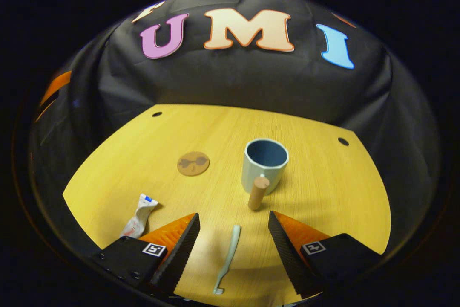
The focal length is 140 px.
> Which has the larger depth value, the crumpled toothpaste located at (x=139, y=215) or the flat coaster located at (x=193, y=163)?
flat coaster
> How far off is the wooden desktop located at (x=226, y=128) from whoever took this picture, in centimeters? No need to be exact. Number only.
50
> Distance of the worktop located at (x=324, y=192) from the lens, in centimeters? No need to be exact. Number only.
29
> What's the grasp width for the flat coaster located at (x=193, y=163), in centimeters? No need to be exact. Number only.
9
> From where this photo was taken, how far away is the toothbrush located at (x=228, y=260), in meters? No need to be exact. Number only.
0.18
